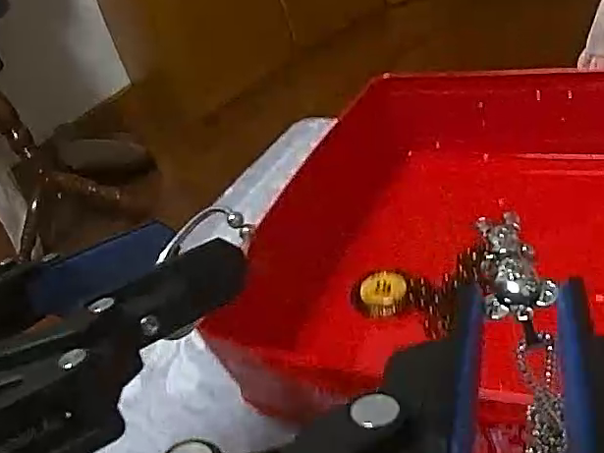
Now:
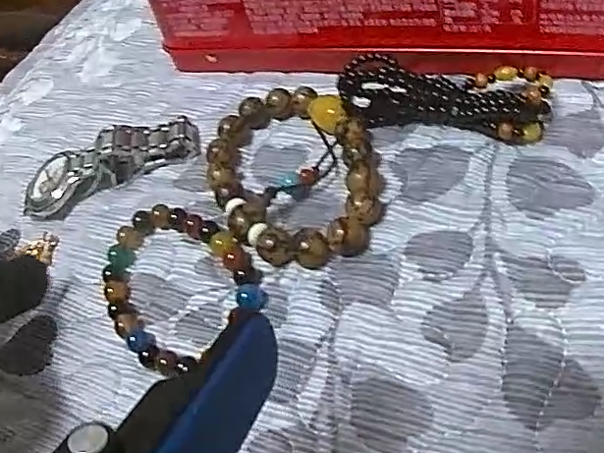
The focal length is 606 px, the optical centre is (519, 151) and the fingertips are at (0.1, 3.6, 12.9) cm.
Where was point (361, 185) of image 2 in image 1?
out of view
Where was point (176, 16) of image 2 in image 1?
[251, 384]
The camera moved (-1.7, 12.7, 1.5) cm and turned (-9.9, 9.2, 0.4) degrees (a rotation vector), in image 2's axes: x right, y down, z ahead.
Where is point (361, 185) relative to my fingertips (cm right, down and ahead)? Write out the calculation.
Match in image 1: out of view, so can't triangulate
Depth ≈ 18.7 cm
Right of the camera = (x - centre x) * depth / focal length = (361 - 519) * 18.7 / 606 = -4.9 cm
Down from the camera = (y - centre y) * depth / focal length = (185 - 151) * 18.7 / 606 = 1.0 cm
From the fingertips = (right, down, depth) - fingertips = (-4.9, 1.0, 18.7) - (0.1, 3.6, 12.9) = (-5.0, -2.6, 5.8) cm
Between the fingers? no
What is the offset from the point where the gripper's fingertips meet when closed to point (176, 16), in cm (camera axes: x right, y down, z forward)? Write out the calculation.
Match in image 1: (251, 384)
Lens distortion: too large to triangulate
Depth ≈ 22.5 cm
Right of the camera ≈ -14.7 cm
Down from the camera ≈ -5.8 cm
From the fingertips = (right, down, depth) - fingertips = (-14.7, -5.8, 22.5) - (0.1, 3.6, 12.9) = (-14.8, -9.4, 9.6) cm
Between the fingers? no
